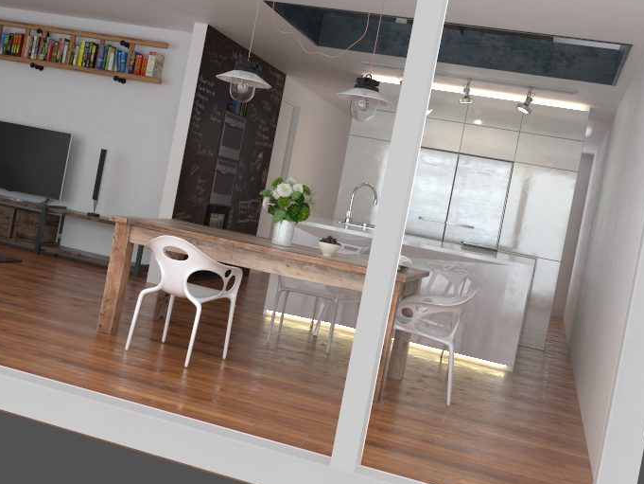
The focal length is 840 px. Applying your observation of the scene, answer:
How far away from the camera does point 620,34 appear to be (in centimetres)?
551

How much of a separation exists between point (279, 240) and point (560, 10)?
7.46 feet

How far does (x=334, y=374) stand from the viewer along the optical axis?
5.35 metres

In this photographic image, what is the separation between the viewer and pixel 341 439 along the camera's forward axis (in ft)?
9.59

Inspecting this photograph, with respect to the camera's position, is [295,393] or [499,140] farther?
[499,140]

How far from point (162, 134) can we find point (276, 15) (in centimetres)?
223

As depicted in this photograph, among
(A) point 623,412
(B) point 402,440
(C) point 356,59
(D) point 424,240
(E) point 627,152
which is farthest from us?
(C) point 356,59

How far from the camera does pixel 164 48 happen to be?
8.54m

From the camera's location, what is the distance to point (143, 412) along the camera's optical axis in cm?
314

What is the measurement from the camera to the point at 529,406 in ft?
18.1

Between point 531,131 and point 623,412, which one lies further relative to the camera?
point 531,131

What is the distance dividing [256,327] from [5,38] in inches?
182

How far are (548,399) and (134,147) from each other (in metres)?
4.90

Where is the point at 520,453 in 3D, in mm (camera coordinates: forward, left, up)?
(4298, -1001, -1062)

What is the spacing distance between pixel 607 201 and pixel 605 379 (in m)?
3.05

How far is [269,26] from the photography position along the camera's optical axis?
24.3 feet

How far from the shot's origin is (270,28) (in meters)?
7.49

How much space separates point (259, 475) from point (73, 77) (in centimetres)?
673

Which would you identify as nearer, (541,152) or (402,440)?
(402,440)

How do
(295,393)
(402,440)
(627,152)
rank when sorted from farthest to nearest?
1. (627,152)
2. (295,393)
3. (402,440)

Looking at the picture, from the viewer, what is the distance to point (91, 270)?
805 centimetres

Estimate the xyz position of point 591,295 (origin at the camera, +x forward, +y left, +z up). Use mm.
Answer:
(6885, -2192, -429)

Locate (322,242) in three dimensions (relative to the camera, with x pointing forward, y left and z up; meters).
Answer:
(5.22, 0.00, 0.00)
